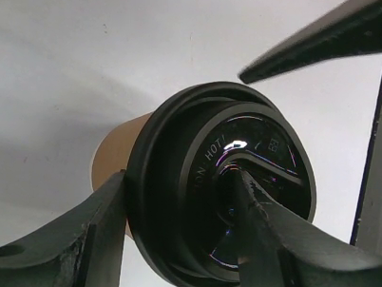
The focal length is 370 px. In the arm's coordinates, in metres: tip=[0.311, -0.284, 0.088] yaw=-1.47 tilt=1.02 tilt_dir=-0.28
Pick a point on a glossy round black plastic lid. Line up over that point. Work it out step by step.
Glossy round black plastic lid: at (256, 164)
Spot straight below the gripper: (179, 182)
Error right in the image ≈ 0.022 m
Error up in the image ≈ 0.007 m
Image right, in the arm's axes = (cos(yaw), sin(yaw)) = (cos(-1.47), sin(-1.47)) = (0.101, -0.995)
Image up, in the arm's axes = (-sin(yaw), cos(yaw)) = (0.995, 0.101)
Move = error right * image right + error up * image up = 0.022 * (0.101, -0.995) + 0.007 * (0.995, 0.101) = (0.009, -0.021) m
Goal = tip + move = (0.311, -0.284) + (0.009, -0.021) = (0.320, -0.305) m
Distance to move = sqrt(0.009^2 + (-0.021)^2) = 0.023 m
Lined up before the move (within 0.02 m)? 0.023 >= 0.02, so no
